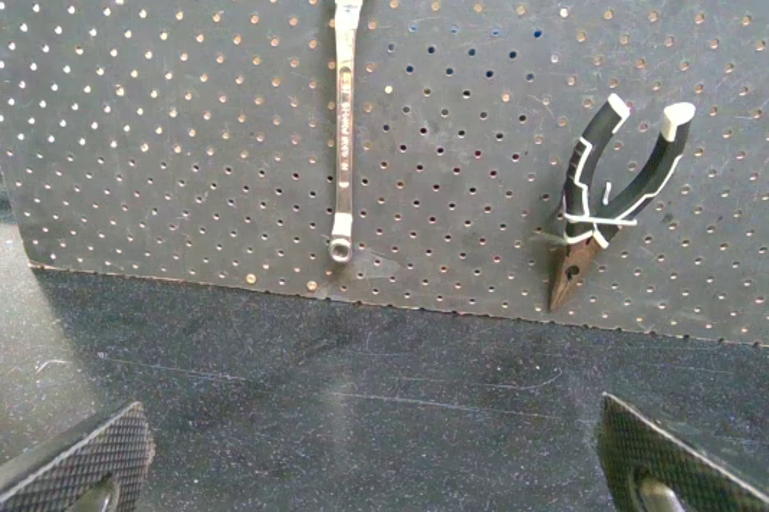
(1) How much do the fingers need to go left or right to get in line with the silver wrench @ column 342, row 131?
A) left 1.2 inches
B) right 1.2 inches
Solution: A
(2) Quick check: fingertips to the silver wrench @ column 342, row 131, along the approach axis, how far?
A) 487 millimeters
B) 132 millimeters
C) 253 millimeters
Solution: C
